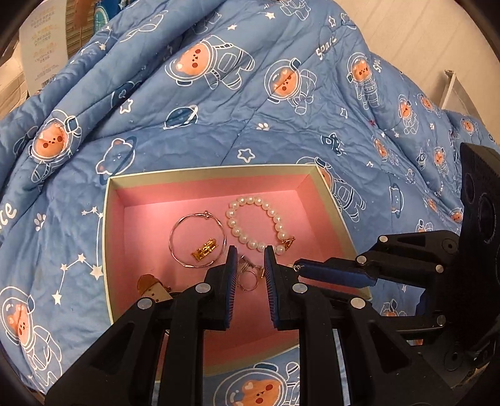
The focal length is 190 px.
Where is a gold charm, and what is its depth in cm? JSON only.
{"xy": [211, 244], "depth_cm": 16.2}
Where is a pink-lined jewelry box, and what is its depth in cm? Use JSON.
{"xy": [143, 205], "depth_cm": 16.3}
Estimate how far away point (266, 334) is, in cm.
13.8
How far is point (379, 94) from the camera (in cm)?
31.0
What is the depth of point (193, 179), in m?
0.155
